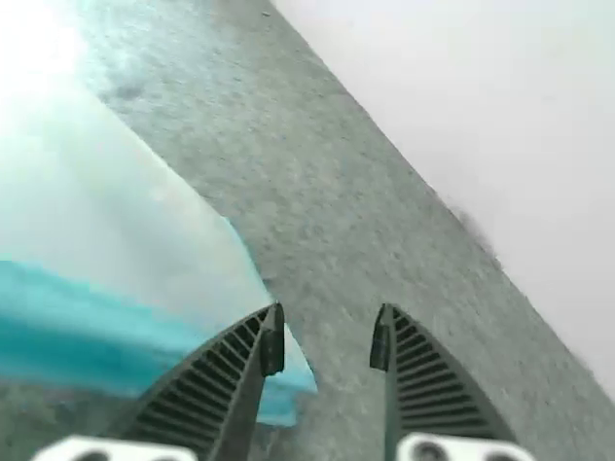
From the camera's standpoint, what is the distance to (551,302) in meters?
0.37

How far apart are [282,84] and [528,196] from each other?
23.1 cm

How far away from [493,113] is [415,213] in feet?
0.34

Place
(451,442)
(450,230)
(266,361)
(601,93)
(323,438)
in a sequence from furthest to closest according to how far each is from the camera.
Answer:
(450,230), (601,93), (323,438), (266,361), (451,442)

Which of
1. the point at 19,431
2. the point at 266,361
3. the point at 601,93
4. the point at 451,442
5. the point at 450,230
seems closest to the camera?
the point at 451,442

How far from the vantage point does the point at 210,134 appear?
31.9 cm

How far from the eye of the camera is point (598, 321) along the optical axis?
0.35 meters

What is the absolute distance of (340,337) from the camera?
10.81 inches

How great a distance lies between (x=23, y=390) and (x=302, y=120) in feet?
0.90

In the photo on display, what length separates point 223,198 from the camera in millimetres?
293

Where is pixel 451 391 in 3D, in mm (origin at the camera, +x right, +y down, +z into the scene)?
(29, 33, 89)

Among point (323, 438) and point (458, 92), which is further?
point (458, 92)

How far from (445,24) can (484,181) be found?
13.4cm

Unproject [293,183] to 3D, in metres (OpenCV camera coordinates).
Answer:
(-0.011, -0.036, 0.330)

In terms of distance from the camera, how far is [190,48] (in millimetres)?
362

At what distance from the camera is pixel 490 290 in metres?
0.37

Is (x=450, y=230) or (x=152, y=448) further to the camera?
(x=450, y=230)

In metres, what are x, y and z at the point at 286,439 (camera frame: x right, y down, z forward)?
(-0.011, 0.107, 0.227)

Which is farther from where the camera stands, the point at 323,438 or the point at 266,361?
the point at 323,438

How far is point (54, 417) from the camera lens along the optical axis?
0.19 metres

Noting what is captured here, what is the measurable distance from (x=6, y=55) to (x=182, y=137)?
11.3 cm

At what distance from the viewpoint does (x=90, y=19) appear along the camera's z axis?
1.071 feet

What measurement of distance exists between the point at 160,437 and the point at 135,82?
288mm
